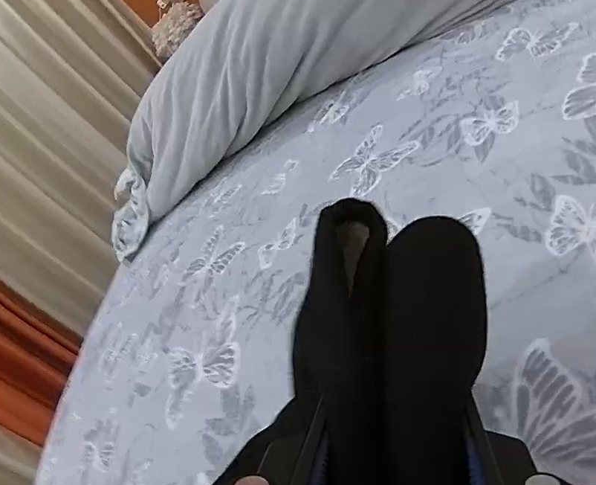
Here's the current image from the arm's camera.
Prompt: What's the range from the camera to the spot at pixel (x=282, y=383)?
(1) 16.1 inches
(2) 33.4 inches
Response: (1) 16.1 inches

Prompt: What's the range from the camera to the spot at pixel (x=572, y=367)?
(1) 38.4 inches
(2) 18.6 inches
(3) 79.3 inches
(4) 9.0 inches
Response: (4) 9.0 inches

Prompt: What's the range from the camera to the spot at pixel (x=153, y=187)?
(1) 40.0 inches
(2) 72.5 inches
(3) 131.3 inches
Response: (1) 40.0 inches

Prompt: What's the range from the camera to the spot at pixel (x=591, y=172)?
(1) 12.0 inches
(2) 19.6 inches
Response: (1) 12.0 inches

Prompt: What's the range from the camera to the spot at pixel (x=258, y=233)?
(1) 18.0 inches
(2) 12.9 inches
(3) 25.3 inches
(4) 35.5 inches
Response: (3) 25.3 inches

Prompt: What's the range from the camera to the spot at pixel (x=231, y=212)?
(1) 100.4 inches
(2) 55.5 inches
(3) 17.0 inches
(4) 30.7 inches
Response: (4) 30.7 inches

